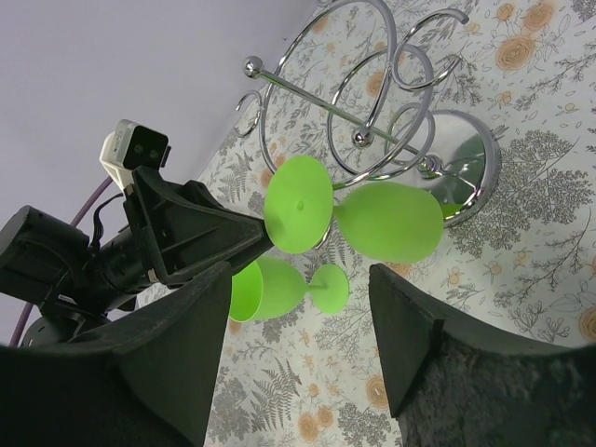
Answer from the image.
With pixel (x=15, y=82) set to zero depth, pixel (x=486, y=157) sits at -7 inches.
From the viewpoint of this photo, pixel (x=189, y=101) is 29 inches away.
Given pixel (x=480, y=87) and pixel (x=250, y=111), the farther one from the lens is pixel (x=250, y=111).
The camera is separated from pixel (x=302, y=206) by 11 inches.
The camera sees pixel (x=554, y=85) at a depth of 15 inches.
